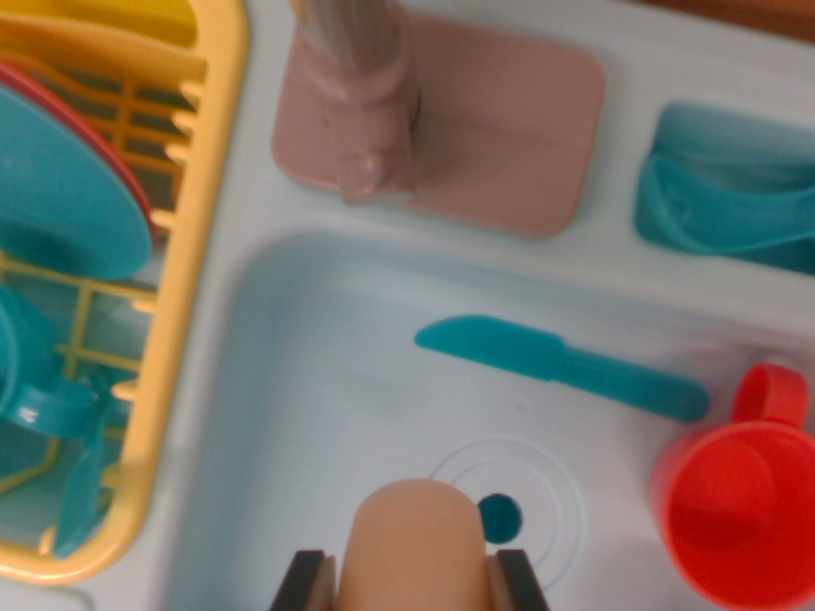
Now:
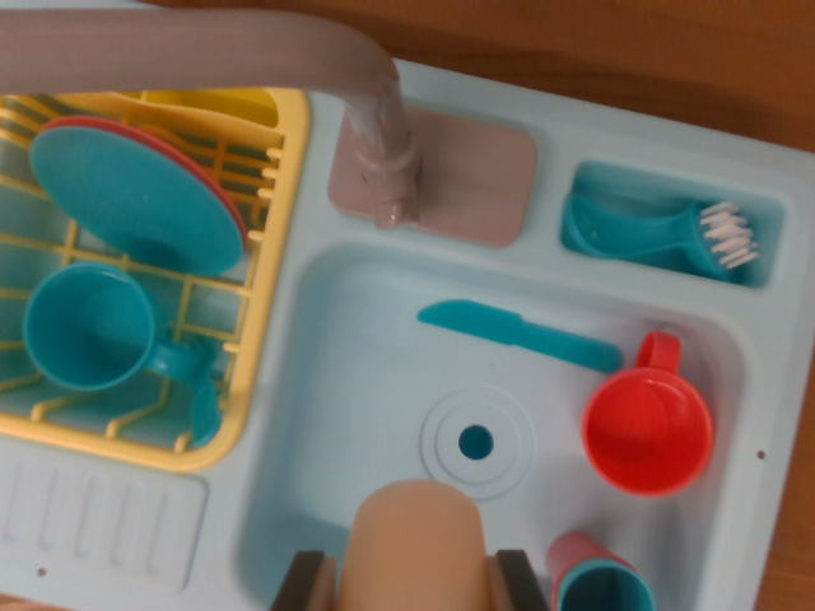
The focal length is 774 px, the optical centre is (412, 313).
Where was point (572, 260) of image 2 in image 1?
[653, 257]
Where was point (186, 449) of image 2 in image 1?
[55, 551]
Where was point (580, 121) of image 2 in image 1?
[666, 42]
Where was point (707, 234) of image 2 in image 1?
out of view
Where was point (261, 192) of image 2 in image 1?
[171, 151]
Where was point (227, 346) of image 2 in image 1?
[119, 392]
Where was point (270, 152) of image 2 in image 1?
[186, 87]
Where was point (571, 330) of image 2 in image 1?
[635, 359]
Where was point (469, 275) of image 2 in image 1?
[491, 280]
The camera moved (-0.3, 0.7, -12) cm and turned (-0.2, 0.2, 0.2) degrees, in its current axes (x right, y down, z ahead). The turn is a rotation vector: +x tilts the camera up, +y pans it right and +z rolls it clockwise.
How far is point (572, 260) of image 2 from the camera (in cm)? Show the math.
Match in image 1: (653, 257)
Lens distortion: small
With the camera's turn undone = (653, 257) rotated by (0.2, -0.2, -0.2) degrees = (650, 254)
Parallax in x = 650 − 572 = 78 px
Pixels from centre = 650 − 412 = 238 px
Depth = (focal length × move right − pixels from centre × move ahead) / parallax = (774 × (-0.3) − 238 × (-12)) / 78 = (-232.2 − (-2856)) / 78 = 2623.8 / 78 = 33.6 cm
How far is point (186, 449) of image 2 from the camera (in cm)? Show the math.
Match in image 1: (55, 551)
Lens distortion: small
With the camera's turn undone = (55, 551) rotated by (0.2, -0.2, -0.2) degrees = (53, 550)
Parallax in x = 53 − 186 = -133 px
Pixels from centre = 53 − 412 = -359 px
Depth = (focal length × move right − pixels from centre × move ahead) / parallax = (774 × (-0.3) − (-359) × (-12)) / (-133) = (-232.2 − 4308) / (-133) = -4540.2 / (-133) = 34.1 cm
